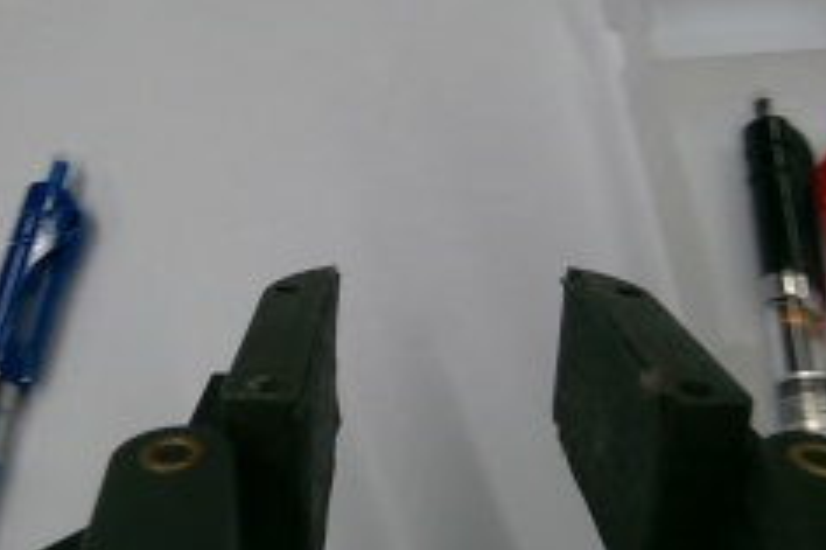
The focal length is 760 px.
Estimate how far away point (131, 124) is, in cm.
20.5
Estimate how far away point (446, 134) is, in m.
0.201
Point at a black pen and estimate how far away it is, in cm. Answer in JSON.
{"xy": [778, 152], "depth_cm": 18.2}
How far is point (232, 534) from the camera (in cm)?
6.0
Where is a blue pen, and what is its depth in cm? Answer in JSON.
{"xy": [43, 253], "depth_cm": 17.9}
